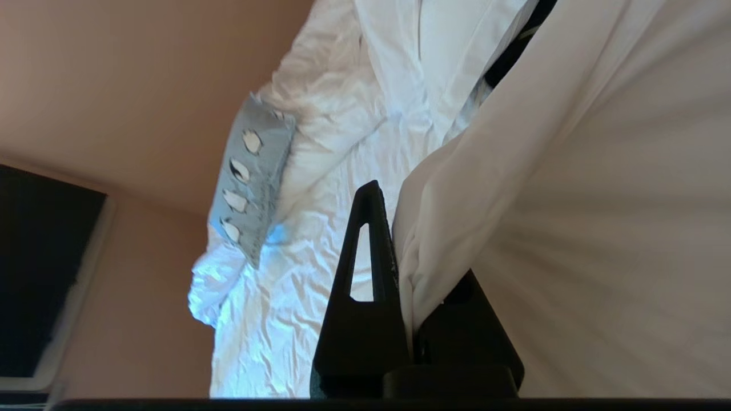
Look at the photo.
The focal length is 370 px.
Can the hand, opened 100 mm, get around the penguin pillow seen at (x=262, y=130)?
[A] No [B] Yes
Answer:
[A]
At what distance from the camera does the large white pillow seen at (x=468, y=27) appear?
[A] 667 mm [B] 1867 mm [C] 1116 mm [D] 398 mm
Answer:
[A]
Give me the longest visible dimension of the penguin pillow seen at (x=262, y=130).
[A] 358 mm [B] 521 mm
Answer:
[B]
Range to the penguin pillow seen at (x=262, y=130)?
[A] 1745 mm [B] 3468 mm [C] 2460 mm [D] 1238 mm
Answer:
[D]
